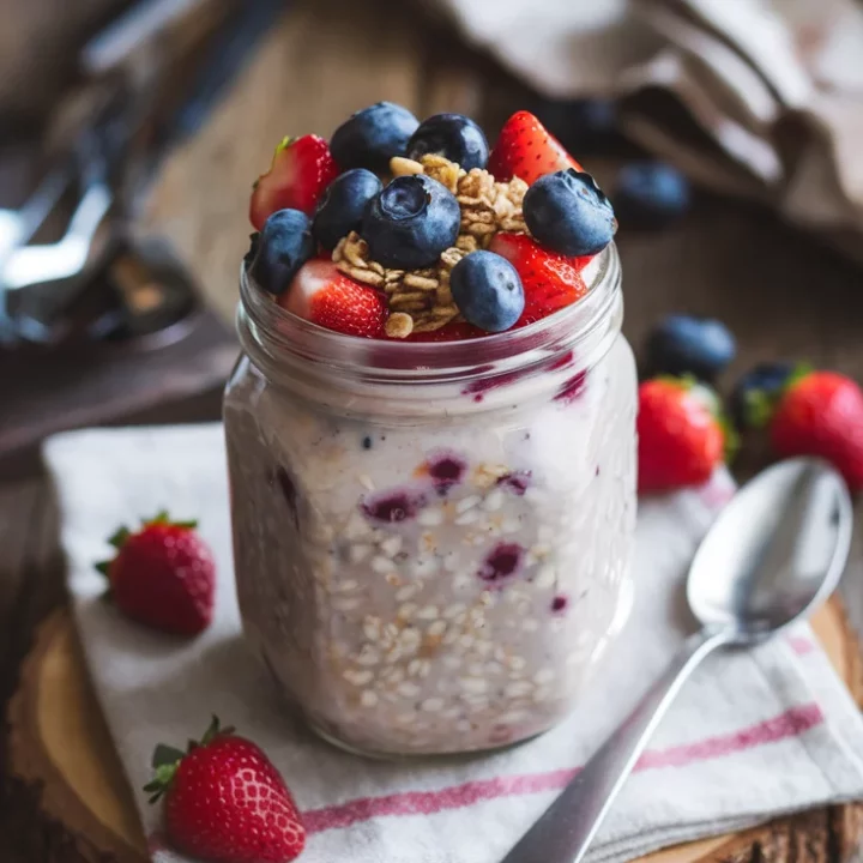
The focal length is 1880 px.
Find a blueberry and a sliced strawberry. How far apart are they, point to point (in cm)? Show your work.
Blueberry: pixel (411, 222), depth ≈ 35.4 cm
Sliced strawberry: pixel (335, 301), depth ≈ 35.8 cm
Gap in the image plane ≈ 2.1 cm
Depth gap = 35.8 − 35.4 = 0.4 cm
Distance = √(gap in the image plane² + depth gap²) = √(2.1² + 0.4²) = 2.1 cm
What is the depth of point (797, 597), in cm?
45.2
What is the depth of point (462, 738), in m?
0.40
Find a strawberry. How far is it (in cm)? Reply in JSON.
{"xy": [162, 575], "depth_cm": 44.4}
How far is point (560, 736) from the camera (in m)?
0.42
